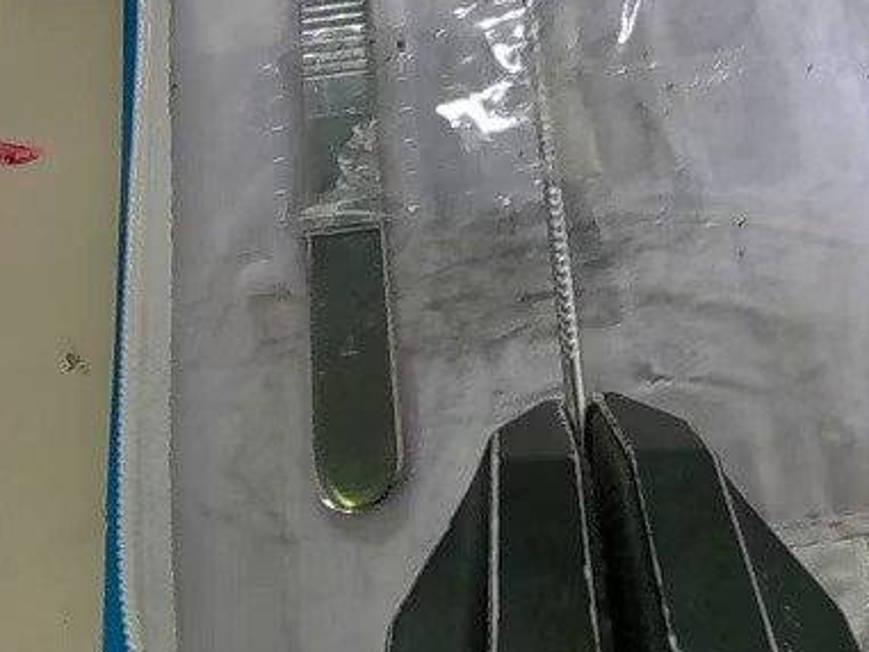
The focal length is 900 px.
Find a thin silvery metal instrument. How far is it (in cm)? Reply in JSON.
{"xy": [352, 372], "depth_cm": 11.6}
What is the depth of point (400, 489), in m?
0.112
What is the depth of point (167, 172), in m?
0.127
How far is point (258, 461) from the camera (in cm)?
11.4
